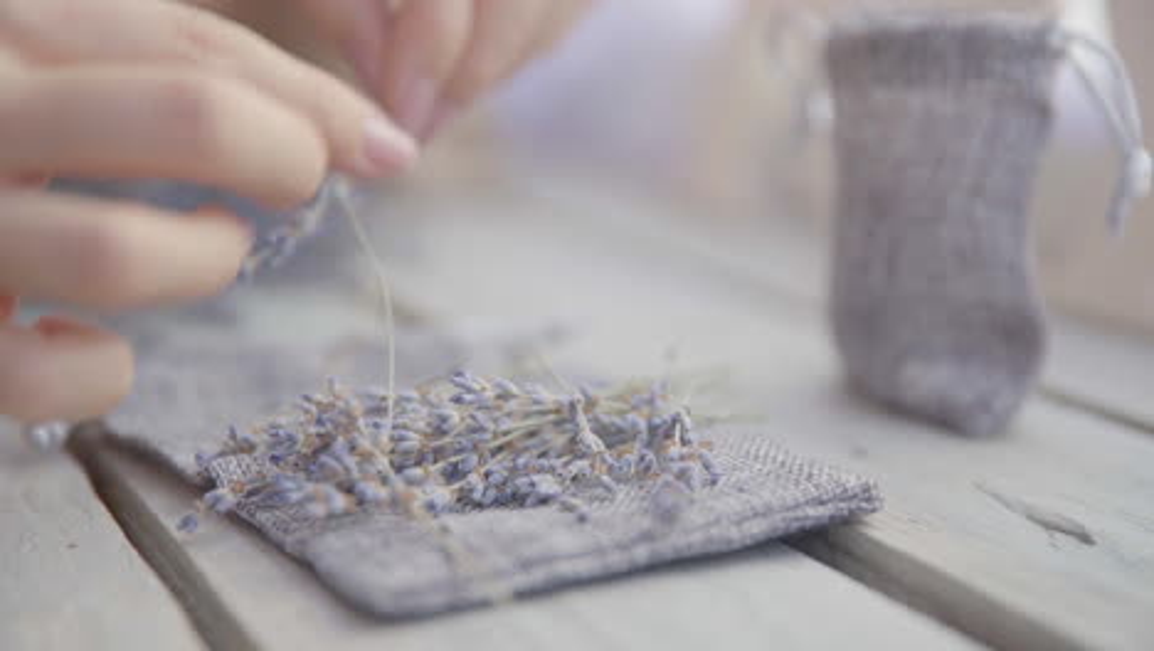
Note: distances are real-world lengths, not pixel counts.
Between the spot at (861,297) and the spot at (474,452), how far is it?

approximately 106 millimeters

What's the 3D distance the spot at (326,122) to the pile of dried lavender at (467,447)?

approximately 52 millimeters

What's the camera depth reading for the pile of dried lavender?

approximately 248 millimeters

